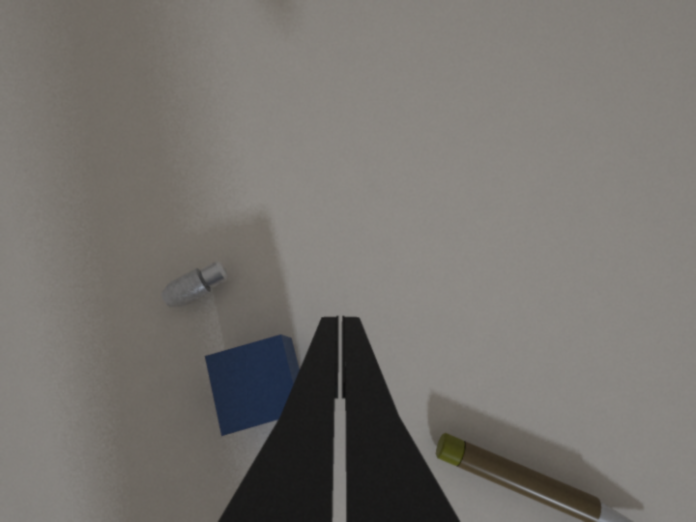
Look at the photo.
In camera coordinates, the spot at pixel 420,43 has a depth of 314 millimeters.
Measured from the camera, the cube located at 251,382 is 229 millimeters away.
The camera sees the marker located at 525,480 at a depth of 242 millimeters.
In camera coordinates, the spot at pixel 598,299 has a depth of 275 millimeters.
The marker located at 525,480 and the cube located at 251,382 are 153 millimeters apart.
